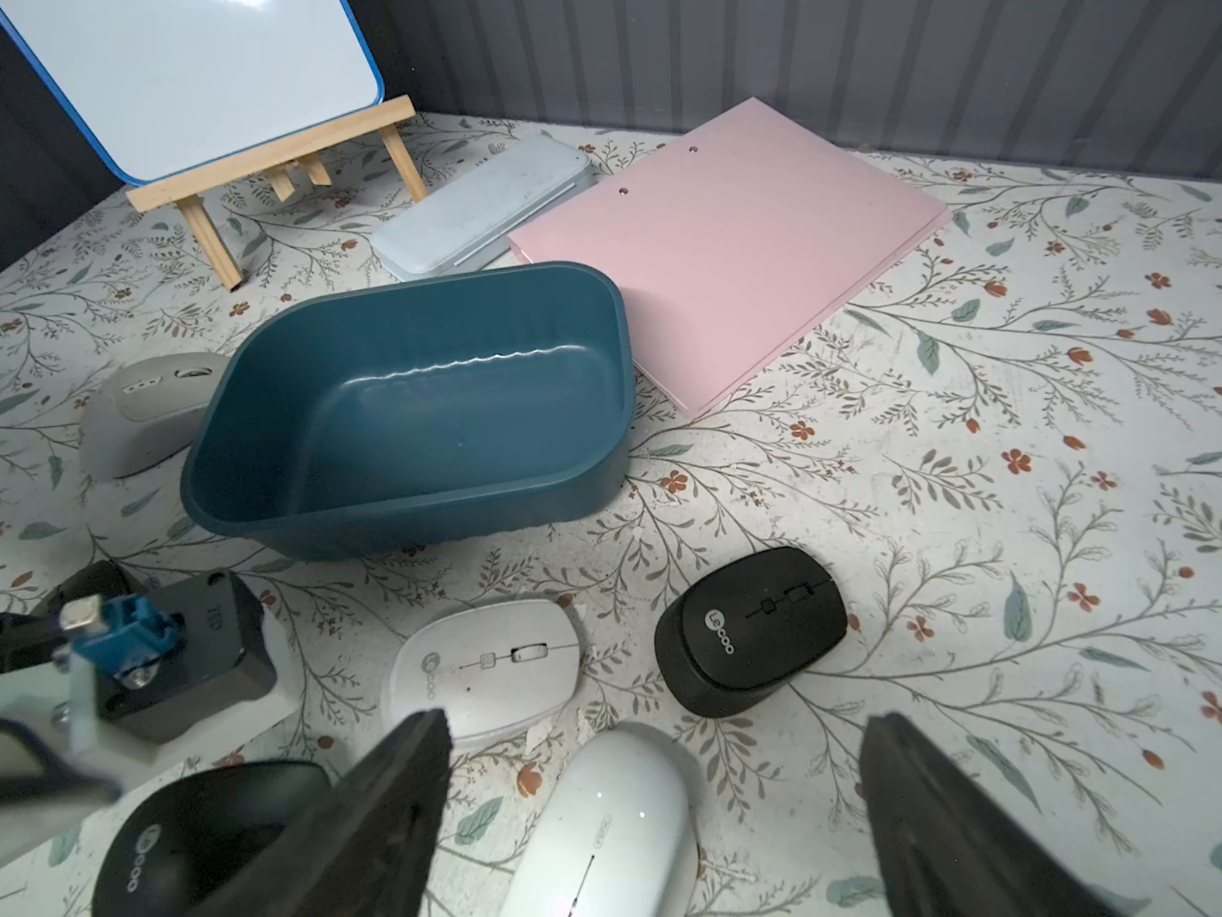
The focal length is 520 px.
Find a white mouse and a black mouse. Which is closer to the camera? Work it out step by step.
White mouse: pixel (142, 415), depth: about 34.5 cm
Black mouse: pixel (757, 621), depth: about 24.9 cm
Compare the depths: 24.9 < 34.5
Closer: black mouse
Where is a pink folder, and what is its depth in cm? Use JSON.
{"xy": [747, 227], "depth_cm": 44.9}
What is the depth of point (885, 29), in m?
0.46
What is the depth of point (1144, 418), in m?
0.33
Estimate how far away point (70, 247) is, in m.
0.52
